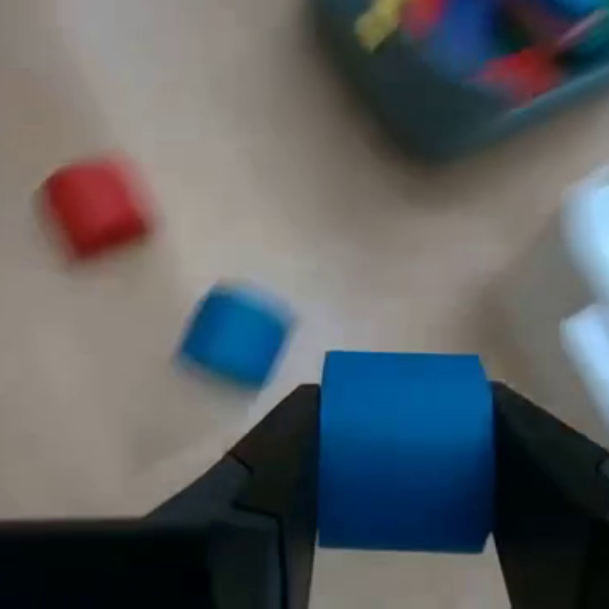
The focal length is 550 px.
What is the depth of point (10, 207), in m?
0.216
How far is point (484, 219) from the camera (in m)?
0.261
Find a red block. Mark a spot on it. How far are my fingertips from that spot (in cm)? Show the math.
Where the fingertips would meet: at (398, 400), depth ~ 10.9 cm
Red block: at (93, 195), depth ~ 20.5 cm
Forward = object depth - fingertip depth = 20.5 - 10.9 = 9.6 cm
Right of the fingertips ~ -10.6 cm
Down from the fingertips ~ -6.1 cm
Straight-line distance = sqrt(forward**2 + right**2 + down**2) = sqrt(9.6**2 + (-10.6)**2 + (-6.1)**2) = 15.5 cm
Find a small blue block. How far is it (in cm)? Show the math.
Position in the image: (235, 335)
Edge pixels: (194, 313), (279, 352)
Apparent size = sqrt((279 - 194)**2 + (352 - 313)**2) = 94 px
Actual size ~ 3.5 cm
Distance = focal length * actual size / apparent size = 550 * 3.5 / 94 = 20.5 cm
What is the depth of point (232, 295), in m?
0.205
